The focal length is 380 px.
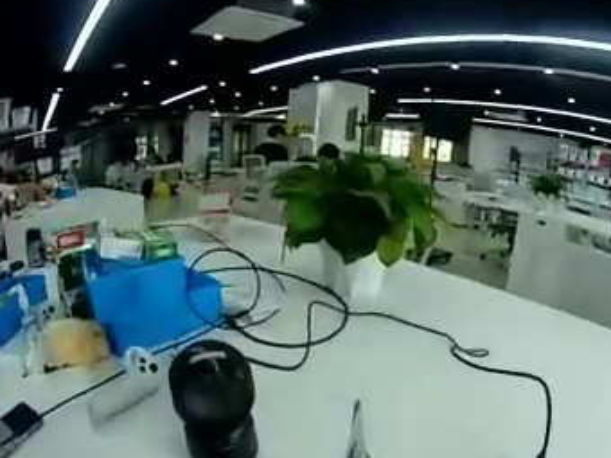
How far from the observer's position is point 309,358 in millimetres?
574

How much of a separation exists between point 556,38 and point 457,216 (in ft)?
8.107

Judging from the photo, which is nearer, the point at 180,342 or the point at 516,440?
the point at 516,440

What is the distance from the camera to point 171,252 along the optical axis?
1.939ft

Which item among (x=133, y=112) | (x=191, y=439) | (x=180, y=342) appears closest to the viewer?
(x=191, y=439)

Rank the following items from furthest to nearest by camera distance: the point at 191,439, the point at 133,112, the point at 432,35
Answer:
the point at 133,112 → the point at 432,35 → the point at 191,439

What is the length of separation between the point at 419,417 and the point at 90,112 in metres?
7.359

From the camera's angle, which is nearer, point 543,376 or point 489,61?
point 543,376

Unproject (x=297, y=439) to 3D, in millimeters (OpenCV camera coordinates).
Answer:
(-17, 240, 394)

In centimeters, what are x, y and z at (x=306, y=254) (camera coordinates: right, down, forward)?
(0.3, 7.5, 113.7)

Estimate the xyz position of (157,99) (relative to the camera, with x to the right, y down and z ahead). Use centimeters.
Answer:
(-273.1, -243.9, 630.0)

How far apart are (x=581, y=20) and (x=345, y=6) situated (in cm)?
230.3

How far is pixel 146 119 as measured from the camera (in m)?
6.312

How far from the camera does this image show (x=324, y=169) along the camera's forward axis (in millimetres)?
744

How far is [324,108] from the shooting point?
5.246 m

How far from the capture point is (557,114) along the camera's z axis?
4.581m

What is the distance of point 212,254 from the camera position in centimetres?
115.4

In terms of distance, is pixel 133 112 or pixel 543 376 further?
pixel 133 112

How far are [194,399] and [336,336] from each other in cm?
35.7

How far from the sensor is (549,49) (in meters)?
3.470

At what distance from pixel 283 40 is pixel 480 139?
3129 mm

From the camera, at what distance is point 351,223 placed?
0.713m

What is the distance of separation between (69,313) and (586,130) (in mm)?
6063
